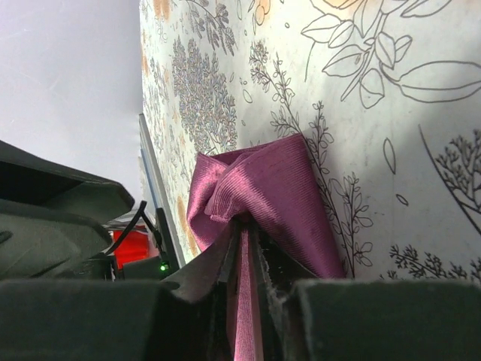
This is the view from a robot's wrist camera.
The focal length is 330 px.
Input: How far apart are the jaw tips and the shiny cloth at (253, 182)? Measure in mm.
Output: 41
